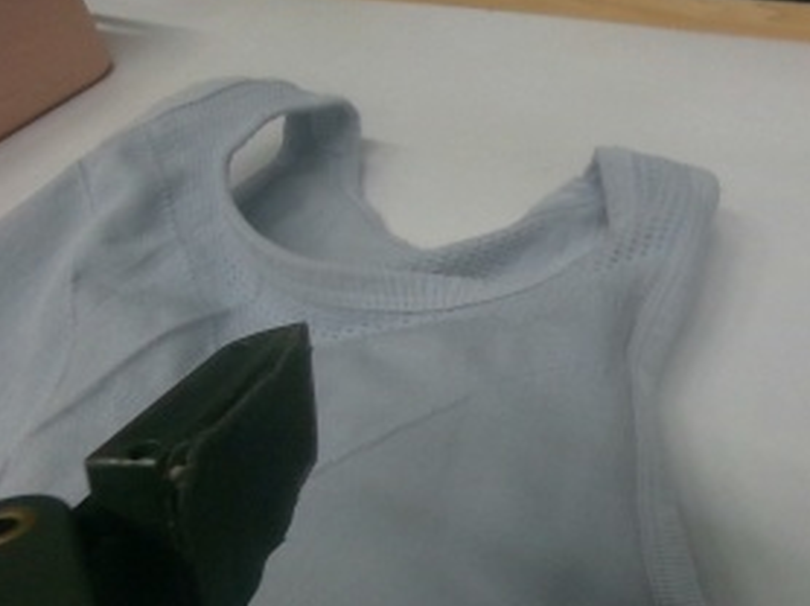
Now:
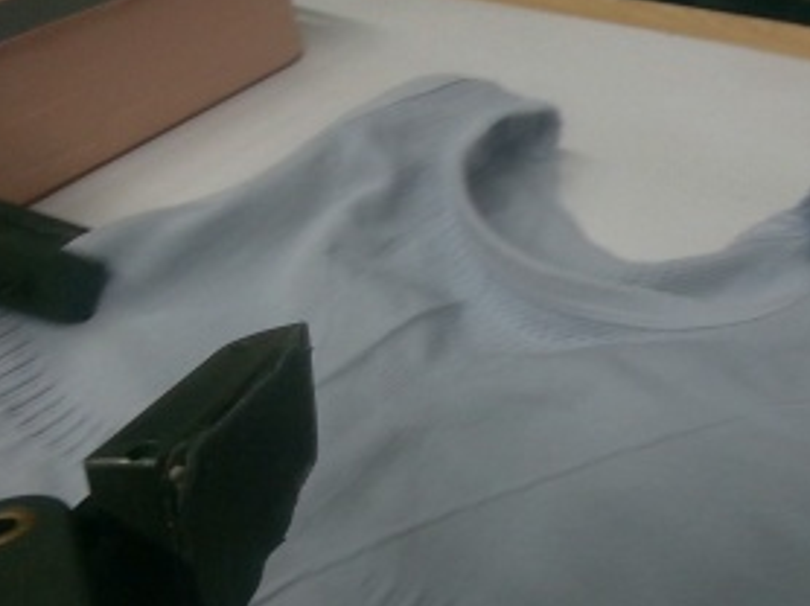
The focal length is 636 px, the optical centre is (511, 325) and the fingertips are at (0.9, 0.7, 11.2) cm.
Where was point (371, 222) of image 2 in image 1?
[124, 242]
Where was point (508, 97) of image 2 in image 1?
[299, 94]
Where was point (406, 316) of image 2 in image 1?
[155, 335]
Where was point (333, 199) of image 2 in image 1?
[81, 225]
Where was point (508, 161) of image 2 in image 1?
[310, 159]
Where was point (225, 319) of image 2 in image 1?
out of view
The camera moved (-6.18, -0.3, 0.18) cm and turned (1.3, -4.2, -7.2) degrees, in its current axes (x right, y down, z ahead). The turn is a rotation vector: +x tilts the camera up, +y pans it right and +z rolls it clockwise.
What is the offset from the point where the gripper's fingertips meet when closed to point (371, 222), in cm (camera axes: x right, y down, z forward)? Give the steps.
In image 1: (124, 242)
Lens distortion: small
Corrected for the turn = (124, 242) rotated by (-1.3, 4.2, 7.2) degrees = (198, 217)
Shift in x = 198 − 371 = -173 px
Pixels from centre = 198 − 511 = -313 px
Depth = (focal length × move right − pixels from centre × move ahead) / shift = (636 × (-6.18) − (-313) × 0.18) / (-173) = (-3930.48 − (-56.34)) / (-173) = -3874.14 / (-173) = 22.4 cm
Right of the camera = (x − centre x) × depth / focal length = (371 − 511) × 22.4 / 636 = -4.9 cm
Down from the camera = (y − centre y) × depth / focal length = (222 − 325) × 22.4 / 636 = -3.6 cm
From the fingertips = (right, down, depth) − fingertips = (-4.9, -3.6, 22.4) − (0.9, 0.7, 11.2) = (-5.8, -4.3, 11.2) cm
Between the fingers? no
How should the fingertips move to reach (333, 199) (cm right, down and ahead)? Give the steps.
In image 1: (81, 225)
Lens distortion: small
Corrected for the turn = (81, 225) rotated by (-1.3, 4.2, 7.2) degrees = (161, 196)
Shift in x = 161 − 333 = -172 px
Pixels from centre = 161 − 511 = -350 px
Depth = (focal length × move right − pixels from centre × move ahead) / shift = (636 × (-6.18) − (-350) × 0.18) / (-172) = (-3930.48 − (-63)) / (-172) = -3867.48 / (-172) = 22.5 cm
Right of the camera = (x − centre x) × depth / focal length = (333 − 511) × 22.5 / 636 = -6.3 cm
Down from the camera = (y − centre y) × depth / focal length = (199 − 325) × 22.5 / 636 = -4.5 cm
From the fingertips = (right, down, depth) − fingertips = (-6.3, -4.5, 22.5) − (0.9, 0.7, 11.2) = (-7.2, -5.2, 11.3) cm
Between the fingers? no
